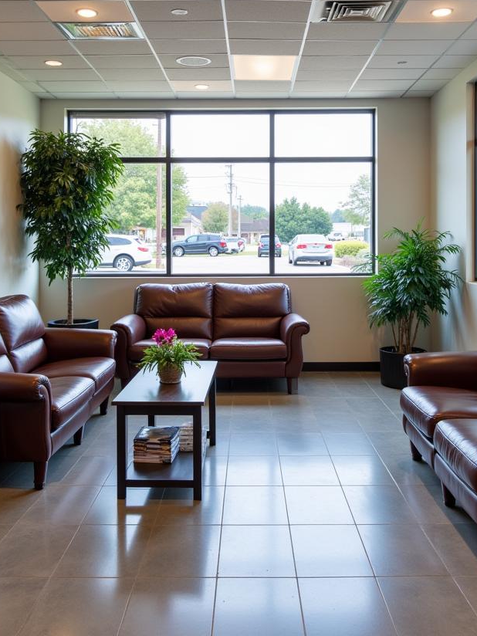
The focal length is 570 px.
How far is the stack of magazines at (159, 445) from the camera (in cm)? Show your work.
Edge pixels: (132, 445), (180, 444)
Physical size ≈ 28.3 cm
Apparent size = √((180 − 132)² + (445 − 444)²) = 48 px
Distance from the camera = focal length × physical size / apparent size = 570 × 28.3 / 48 = 336.1 cm
